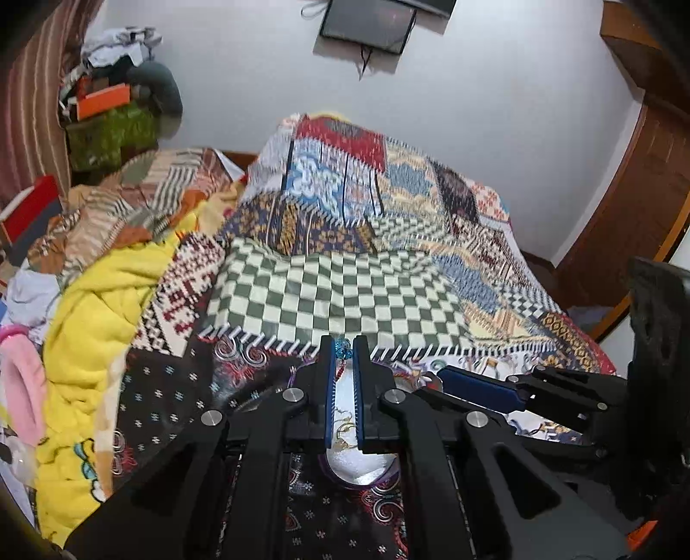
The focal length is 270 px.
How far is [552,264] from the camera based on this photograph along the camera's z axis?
6.114 feet

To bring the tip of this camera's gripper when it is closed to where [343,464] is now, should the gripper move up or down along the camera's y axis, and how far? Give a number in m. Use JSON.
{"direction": "down", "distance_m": 0.083}

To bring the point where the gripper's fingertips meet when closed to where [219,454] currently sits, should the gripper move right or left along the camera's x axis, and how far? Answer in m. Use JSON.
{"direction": "left", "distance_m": 0.033}

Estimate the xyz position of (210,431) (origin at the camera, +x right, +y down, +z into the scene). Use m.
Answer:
(-0.037, 0.043, 0.057)

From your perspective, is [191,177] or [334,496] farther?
[191,177]

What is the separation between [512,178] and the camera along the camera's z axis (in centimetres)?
139.6

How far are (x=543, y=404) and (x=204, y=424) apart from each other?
0.530ft

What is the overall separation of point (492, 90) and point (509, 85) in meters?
0.126

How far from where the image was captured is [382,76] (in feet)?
3.382

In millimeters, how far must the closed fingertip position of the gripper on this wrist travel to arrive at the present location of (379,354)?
105

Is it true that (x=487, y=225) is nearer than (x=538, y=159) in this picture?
Yes

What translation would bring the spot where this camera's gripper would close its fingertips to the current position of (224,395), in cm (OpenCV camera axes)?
(-8.6, 5.0, 3.2)

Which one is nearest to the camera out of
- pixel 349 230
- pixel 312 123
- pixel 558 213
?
pixel 349 230

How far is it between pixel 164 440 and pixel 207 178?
0.781 meters

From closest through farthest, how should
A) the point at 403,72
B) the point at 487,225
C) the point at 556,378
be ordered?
the point at 556,378 → the point at 487,225 → the point at 403,72

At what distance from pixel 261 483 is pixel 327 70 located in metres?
1.439

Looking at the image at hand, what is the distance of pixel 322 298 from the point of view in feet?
0.810

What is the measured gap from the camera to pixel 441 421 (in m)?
0.068

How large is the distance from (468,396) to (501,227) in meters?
0.707

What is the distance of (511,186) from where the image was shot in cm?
144.3

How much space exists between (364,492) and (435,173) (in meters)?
0.714

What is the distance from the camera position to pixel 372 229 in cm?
46.2

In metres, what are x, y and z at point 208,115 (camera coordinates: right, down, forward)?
(-0.750, -0.890, 1.114)

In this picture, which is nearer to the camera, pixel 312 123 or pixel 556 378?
pixel 556 378

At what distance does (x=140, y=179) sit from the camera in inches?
24.47

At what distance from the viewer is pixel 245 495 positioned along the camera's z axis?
0.039 metres

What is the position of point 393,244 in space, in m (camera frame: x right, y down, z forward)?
(0.073, -0.050, 0.400)
